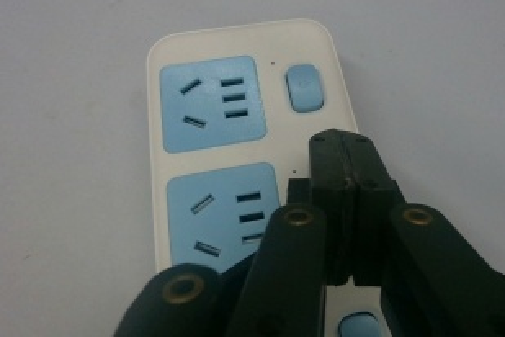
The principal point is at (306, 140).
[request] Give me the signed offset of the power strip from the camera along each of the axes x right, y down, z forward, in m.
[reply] (-0.021, -0.016, 0.127)
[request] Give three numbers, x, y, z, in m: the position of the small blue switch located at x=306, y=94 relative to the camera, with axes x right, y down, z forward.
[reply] (0.000, -0.016, 0.127)
